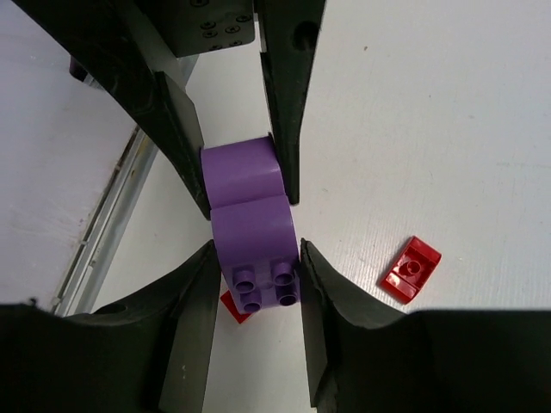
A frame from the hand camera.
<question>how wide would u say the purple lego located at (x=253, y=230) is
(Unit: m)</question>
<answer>It's about 0.032 m across.</answer>
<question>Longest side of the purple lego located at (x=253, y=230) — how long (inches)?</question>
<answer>I'd say 2.9 in.</answer>
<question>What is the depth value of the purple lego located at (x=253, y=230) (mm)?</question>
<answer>134 mm.</answer>
